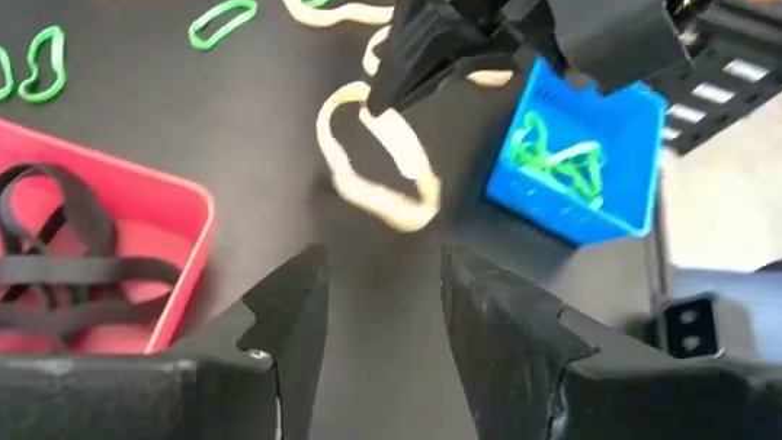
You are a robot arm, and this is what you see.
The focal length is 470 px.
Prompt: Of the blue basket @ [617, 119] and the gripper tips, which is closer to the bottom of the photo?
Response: The gripper tips.

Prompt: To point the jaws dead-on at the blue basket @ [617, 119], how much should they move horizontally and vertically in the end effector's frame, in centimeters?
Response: 25.0 right; 3.5 down

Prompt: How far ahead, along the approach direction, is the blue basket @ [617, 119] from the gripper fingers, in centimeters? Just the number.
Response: 32.2

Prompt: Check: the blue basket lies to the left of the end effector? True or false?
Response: False.

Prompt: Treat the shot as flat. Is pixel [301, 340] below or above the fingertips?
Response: Below.

